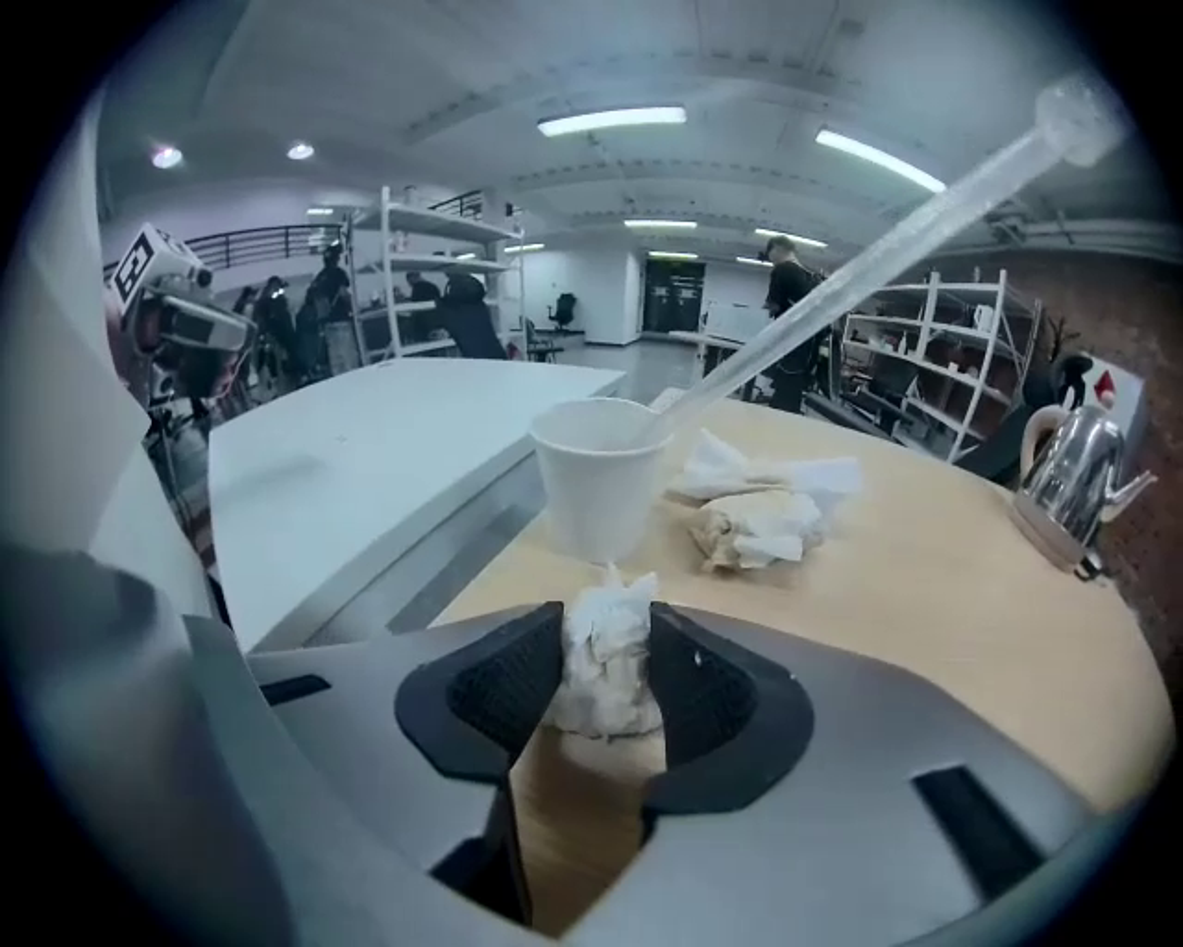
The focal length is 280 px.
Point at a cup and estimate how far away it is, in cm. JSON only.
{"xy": [601, 489], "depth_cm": 12.1}
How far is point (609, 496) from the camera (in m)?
0.123
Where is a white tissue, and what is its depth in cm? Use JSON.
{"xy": [601, 698], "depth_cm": 8.9}
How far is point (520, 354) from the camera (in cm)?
389.7
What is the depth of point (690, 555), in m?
0.155
